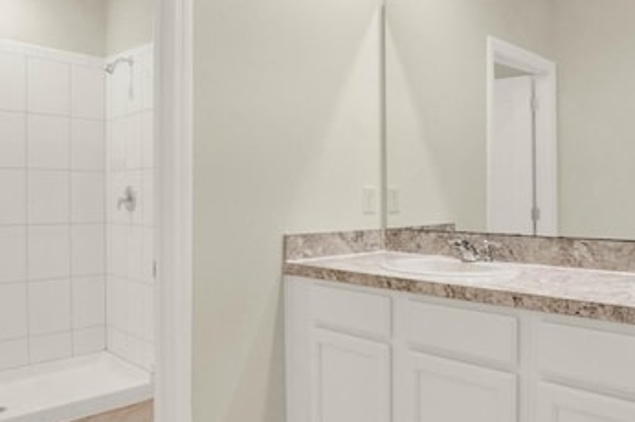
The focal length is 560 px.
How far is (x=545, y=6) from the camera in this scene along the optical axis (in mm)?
1913

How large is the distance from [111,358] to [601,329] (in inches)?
134

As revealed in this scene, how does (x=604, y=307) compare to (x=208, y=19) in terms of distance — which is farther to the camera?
(x=208, y=19)

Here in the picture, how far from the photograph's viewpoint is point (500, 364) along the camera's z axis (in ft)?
4.77

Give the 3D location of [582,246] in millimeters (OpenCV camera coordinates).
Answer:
(926, 127, 1832)

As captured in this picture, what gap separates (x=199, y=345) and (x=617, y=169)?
1.53 m

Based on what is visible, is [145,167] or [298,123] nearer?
[298,123]

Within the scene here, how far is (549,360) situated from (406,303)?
0.49 meters

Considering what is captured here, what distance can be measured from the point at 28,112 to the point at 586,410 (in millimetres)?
3551

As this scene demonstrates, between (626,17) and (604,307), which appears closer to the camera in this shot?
(604,307)

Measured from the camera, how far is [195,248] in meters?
1.96

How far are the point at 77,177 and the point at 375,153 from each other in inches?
88.8

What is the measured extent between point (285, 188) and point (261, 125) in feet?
0.82

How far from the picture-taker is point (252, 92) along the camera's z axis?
208 centimetres

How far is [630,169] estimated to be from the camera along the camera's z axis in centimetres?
172

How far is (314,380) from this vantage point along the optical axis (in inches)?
81.2

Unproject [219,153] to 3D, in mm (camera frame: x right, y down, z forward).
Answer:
(-321, -201, 2008)

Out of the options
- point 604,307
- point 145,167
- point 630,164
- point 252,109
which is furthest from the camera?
point 145,167

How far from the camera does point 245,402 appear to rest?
2105 millimetres

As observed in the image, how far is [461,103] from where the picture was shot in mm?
2271

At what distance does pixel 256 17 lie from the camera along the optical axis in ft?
6.84

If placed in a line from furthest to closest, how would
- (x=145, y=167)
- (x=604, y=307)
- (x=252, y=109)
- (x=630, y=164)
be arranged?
(x=145, y=167) → (x=252, y=109) → (x=630, y=164) → (x=604, y=307)

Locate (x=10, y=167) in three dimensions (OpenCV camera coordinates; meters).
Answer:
(-1.75, -0.26, 3.67)
